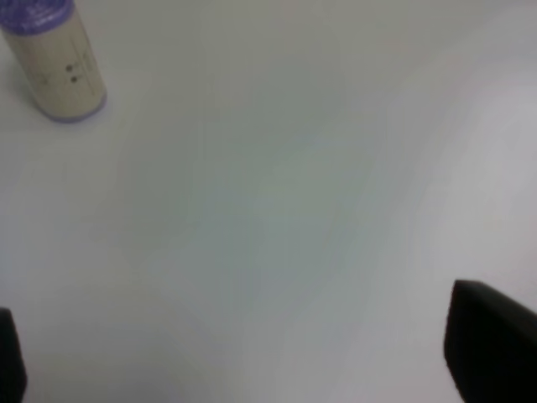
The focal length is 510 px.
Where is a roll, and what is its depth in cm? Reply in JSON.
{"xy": [54, 59], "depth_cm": 46.7}
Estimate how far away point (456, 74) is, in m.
0.596
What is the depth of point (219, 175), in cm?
50.1
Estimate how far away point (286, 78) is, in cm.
58.6
